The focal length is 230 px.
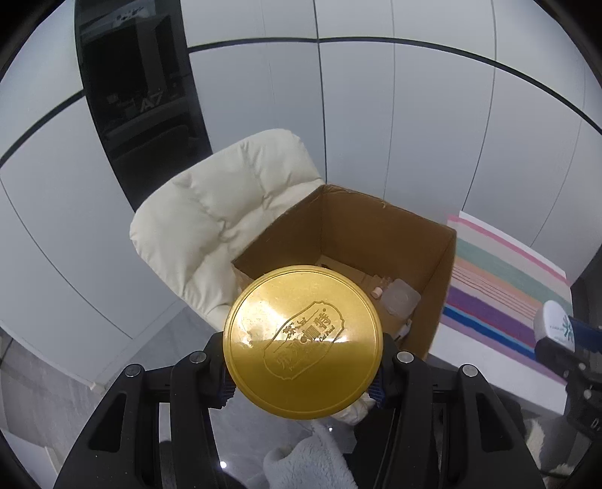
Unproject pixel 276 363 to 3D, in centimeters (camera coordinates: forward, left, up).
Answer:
(7.7, 0.8, -3.9)

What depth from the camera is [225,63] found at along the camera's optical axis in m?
0.602

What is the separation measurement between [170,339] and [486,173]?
1.642 m

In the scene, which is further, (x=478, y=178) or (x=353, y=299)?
(x=478, y=178)

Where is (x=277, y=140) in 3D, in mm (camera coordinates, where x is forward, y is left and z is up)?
(544, 57, 296)

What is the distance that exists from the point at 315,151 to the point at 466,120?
86.8cm

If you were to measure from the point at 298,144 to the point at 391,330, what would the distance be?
0.511m

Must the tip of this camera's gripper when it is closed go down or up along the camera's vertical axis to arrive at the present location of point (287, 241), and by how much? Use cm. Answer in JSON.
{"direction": "up", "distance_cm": 6.1}

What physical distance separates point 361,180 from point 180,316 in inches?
49.03

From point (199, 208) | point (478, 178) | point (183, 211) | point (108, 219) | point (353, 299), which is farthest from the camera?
point (478, 178)

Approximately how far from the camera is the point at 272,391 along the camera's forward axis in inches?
2.82

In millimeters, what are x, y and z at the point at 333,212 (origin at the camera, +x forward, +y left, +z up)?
(497, -74, 93)

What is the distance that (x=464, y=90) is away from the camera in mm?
590

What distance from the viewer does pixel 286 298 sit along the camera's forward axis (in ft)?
0.290

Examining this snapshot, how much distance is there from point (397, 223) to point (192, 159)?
73.7 centimetres

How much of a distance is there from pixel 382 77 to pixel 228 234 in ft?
3.294

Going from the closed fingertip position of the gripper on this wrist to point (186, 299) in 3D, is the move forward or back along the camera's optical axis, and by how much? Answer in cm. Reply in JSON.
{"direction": "forward", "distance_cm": 26.2}

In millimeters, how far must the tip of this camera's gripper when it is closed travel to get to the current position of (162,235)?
346

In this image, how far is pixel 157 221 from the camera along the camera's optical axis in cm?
36.1

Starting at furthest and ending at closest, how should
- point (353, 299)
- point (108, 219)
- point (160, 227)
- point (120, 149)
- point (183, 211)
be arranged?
1. point (108, 219)
2. point (120, 149)
3. point (183, 211)
4. point (160, 227)
5. point (353, 299)

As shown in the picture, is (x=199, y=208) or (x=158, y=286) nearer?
(x=199, y=208)

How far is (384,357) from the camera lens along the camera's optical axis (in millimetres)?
81

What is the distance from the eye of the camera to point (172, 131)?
630 millimetres

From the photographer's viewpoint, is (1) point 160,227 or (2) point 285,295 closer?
(2) point 285,295

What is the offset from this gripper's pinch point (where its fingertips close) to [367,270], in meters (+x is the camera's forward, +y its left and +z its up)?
(0.419, -0.166, -0.002)

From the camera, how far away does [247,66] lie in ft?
2.207

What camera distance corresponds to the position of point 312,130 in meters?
1.172
